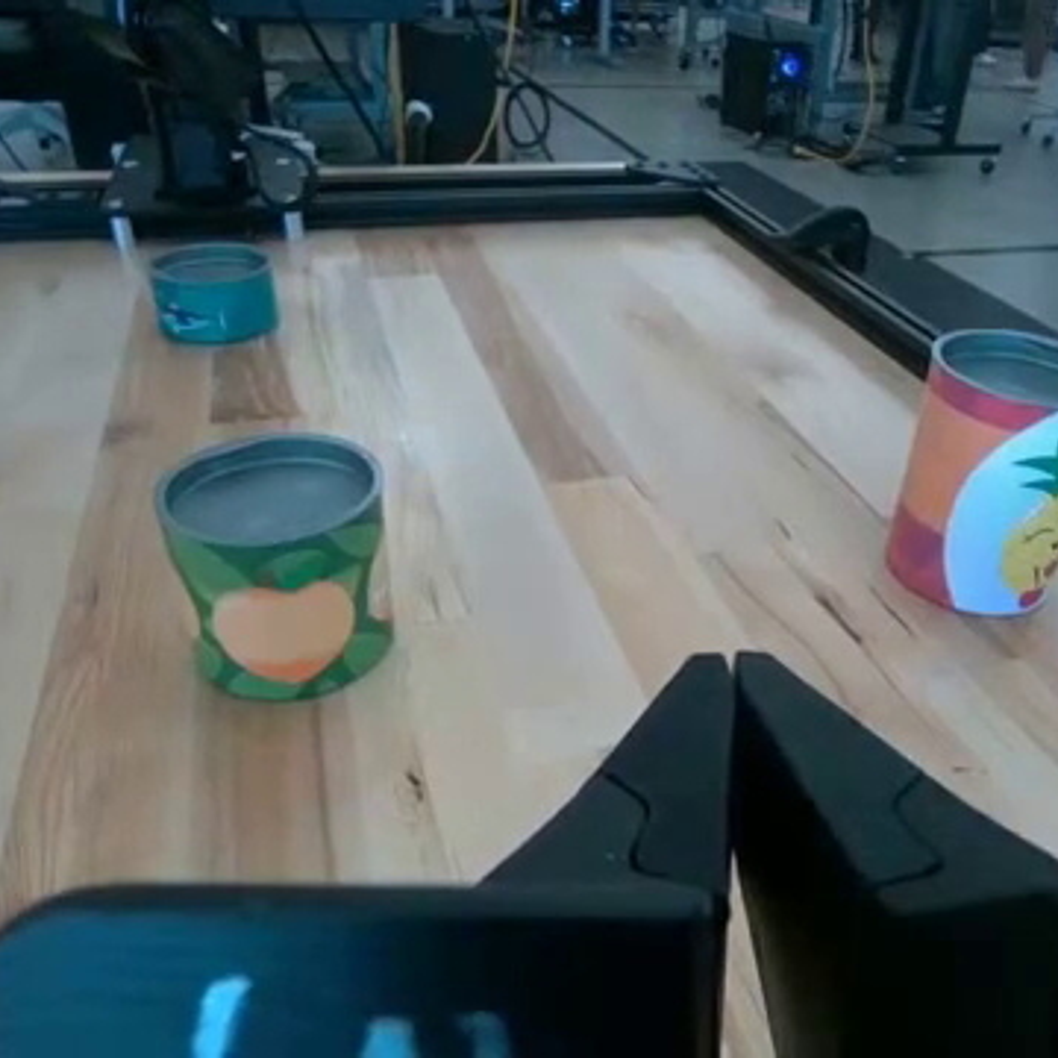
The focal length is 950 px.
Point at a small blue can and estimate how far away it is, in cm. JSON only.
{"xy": [210, 280], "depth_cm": 49.7}
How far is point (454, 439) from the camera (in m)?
0.434
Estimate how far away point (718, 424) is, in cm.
46.5
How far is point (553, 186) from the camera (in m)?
0.781
